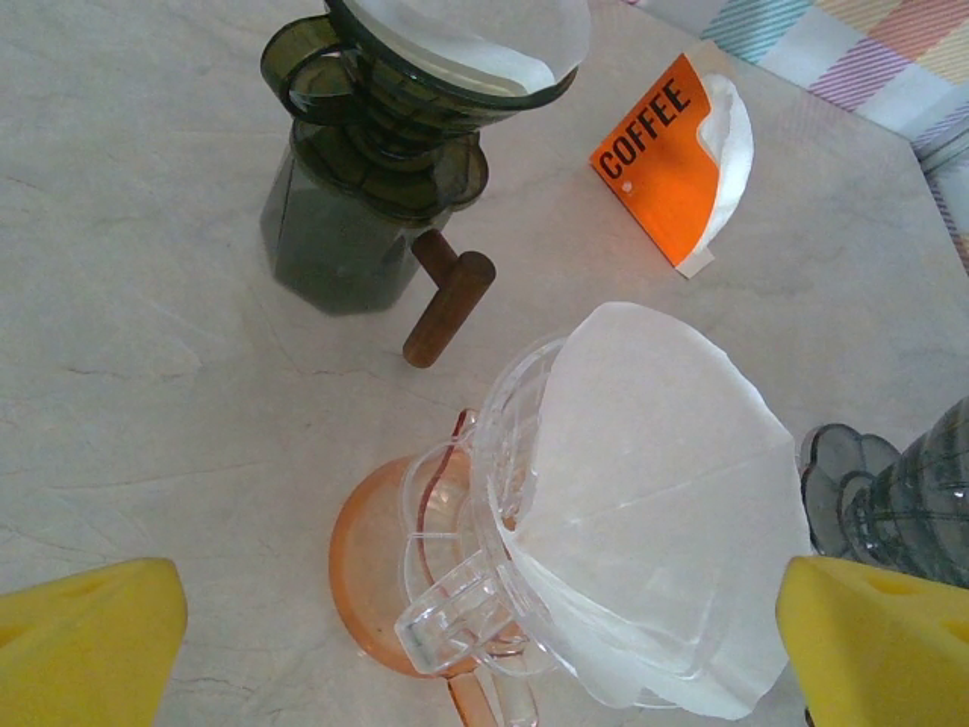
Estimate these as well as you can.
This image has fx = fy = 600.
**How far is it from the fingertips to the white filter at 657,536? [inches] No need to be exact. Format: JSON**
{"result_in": 4}

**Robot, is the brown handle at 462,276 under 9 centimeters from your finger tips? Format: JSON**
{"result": false}

